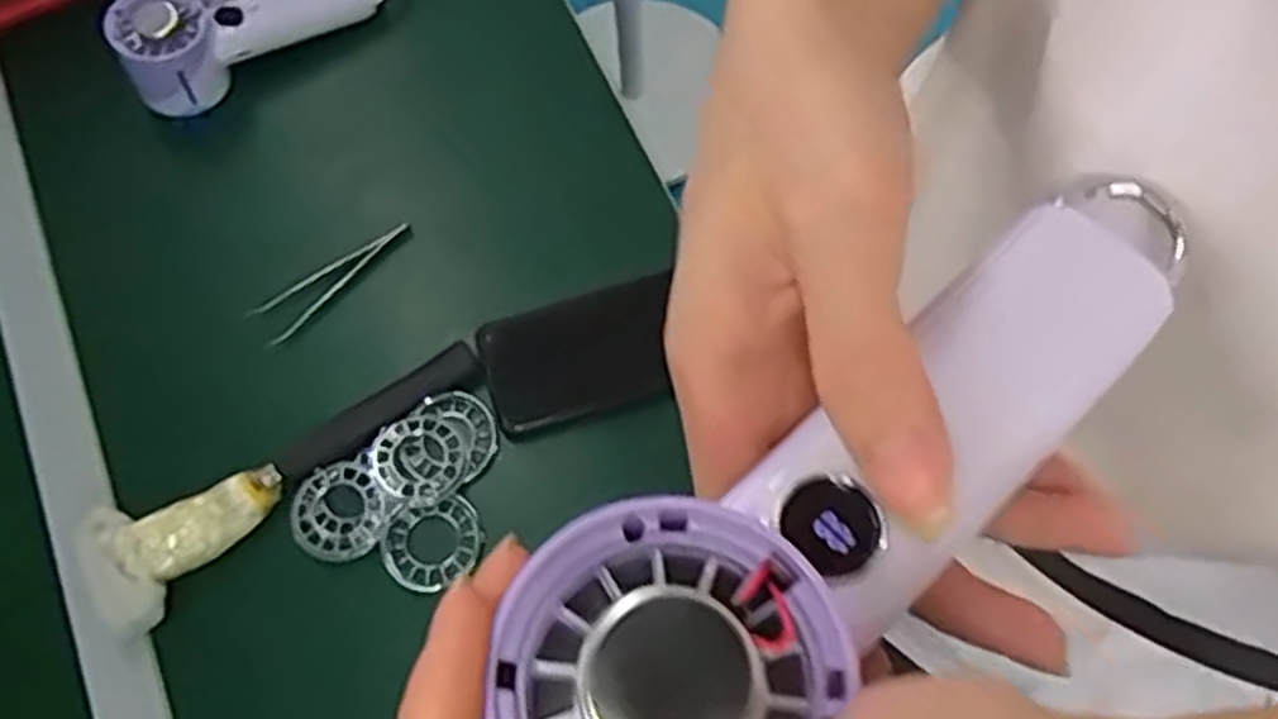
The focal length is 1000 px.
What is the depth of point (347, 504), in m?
0.59
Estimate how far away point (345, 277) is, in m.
0.65
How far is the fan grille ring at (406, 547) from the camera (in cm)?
58.8
